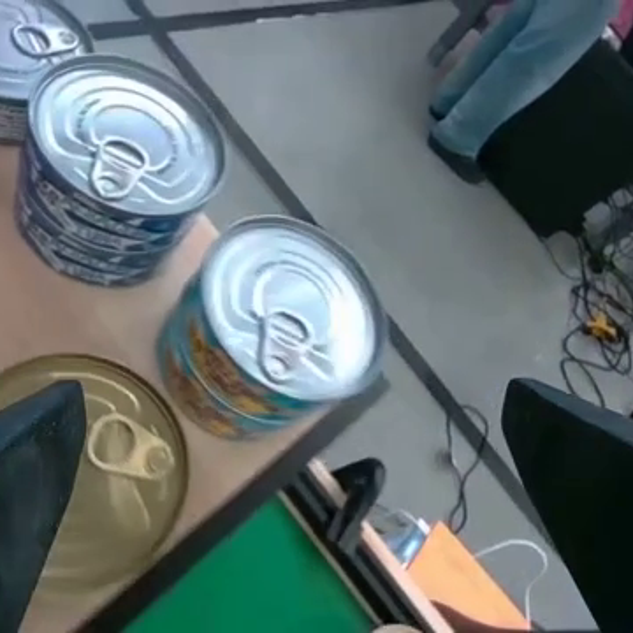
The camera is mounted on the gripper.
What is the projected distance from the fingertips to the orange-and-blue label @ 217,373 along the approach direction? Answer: Estimated 11 cm.
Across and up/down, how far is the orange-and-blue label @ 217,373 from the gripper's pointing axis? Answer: The gripper should go 3 cm to the left and 4 cm down.
